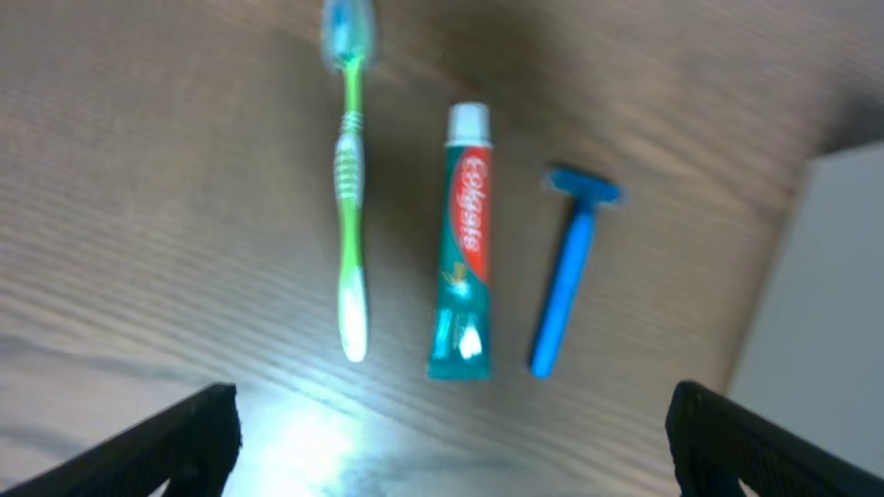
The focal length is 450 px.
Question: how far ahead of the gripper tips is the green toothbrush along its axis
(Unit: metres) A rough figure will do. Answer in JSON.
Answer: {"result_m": 0.19}

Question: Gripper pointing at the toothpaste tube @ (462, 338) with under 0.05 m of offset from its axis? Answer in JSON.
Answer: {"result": false}

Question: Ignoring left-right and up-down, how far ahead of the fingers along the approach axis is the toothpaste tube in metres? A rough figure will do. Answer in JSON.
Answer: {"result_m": 0.12}

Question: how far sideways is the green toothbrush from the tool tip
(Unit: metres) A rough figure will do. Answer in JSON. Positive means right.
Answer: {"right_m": -0.05}

